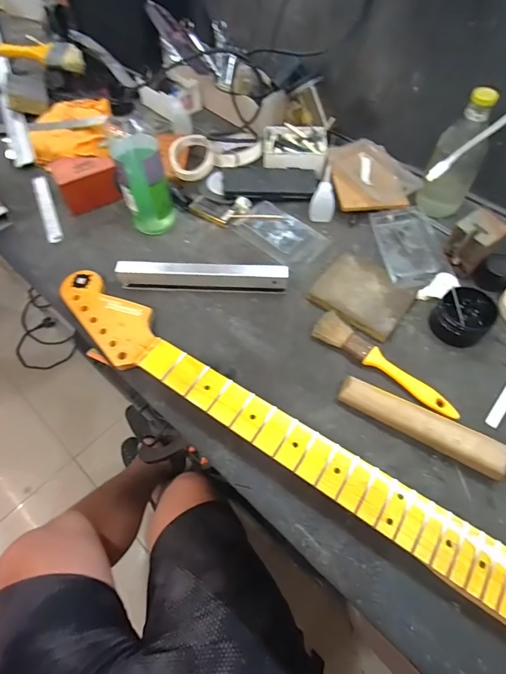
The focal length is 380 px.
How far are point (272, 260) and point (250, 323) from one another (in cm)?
11.6

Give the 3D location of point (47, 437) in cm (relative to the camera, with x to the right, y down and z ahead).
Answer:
(-63.5, 31.1, 117.9)

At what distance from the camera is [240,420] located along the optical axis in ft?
1.367

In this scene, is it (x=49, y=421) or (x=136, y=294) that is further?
(x=49, y=421)

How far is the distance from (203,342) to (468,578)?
1.201 feet

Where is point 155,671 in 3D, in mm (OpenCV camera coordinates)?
(-112, 387, 441)

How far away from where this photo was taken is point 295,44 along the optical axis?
2.131ft

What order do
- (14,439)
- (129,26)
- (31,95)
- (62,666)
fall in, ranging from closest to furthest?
(62,666) → (129,26) → (31,95) → (14,439)

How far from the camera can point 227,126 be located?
0.790m

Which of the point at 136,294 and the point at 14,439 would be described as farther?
the point at 14,439

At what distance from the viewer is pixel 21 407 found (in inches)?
48.17

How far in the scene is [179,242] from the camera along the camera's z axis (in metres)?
0.597

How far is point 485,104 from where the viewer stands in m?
0.484

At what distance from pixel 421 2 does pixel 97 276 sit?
58.3 cm

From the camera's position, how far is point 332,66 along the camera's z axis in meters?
0.651

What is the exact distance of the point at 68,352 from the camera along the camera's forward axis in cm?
130.0

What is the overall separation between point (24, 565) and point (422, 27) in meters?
0.973

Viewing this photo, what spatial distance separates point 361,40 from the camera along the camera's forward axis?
586 millimetres

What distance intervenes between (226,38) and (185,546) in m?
0.909

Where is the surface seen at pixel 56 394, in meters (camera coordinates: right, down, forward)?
(-0.635, 0.186, 1.238)

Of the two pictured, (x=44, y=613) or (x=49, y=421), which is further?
(x=49, y=421)

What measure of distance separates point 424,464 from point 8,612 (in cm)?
58.4

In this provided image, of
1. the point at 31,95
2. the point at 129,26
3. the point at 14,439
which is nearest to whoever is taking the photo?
the point at 129,26
